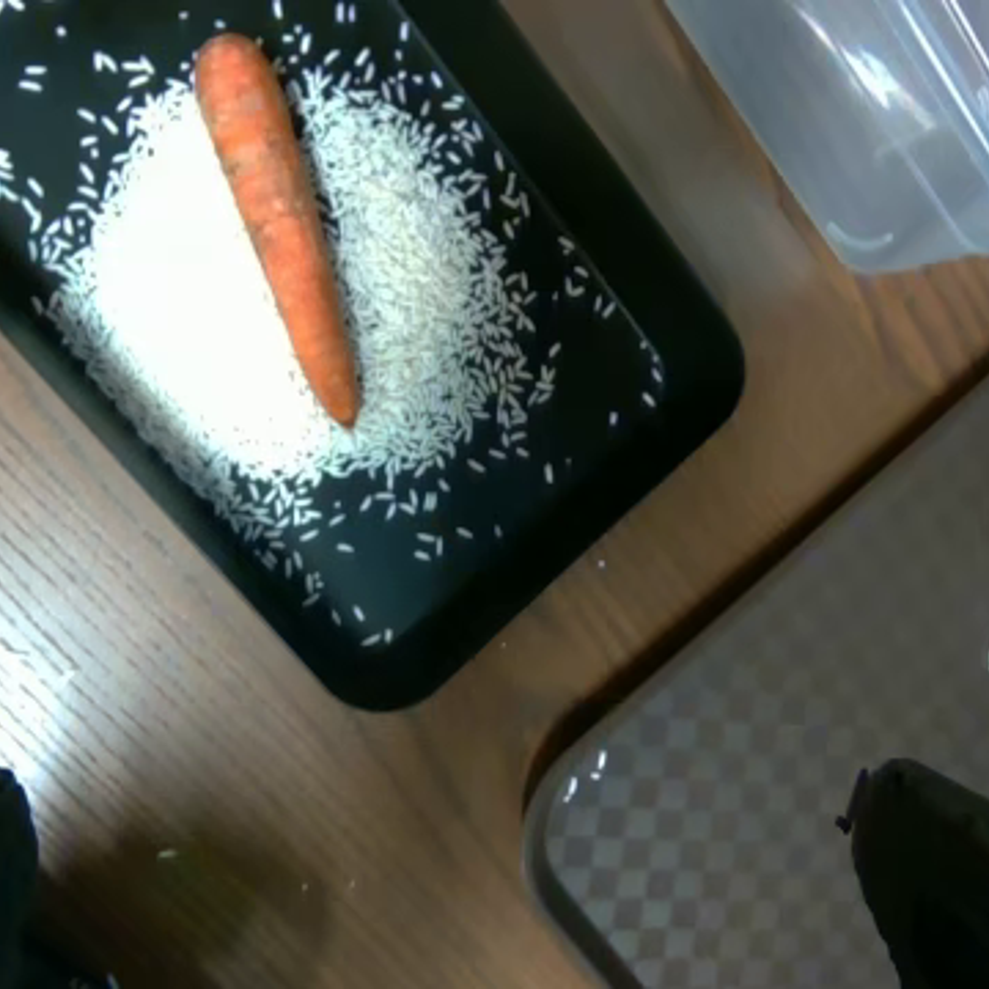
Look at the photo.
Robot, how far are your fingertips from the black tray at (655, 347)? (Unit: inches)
Around 10.9 in to the black tray at (655, 347).
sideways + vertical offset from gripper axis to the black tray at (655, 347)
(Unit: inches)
To line the gripper up with the black tray at (655, 347) in its own frame, it should move 3.3 in to the right and 1.1 in down.
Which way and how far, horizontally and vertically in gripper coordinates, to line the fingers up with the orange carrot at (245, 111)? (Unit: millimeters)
Shift 61 mm to the left and 58 mm up.
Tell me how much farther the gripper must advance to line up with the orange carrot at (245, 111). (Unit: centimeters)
23.4 cm forward.
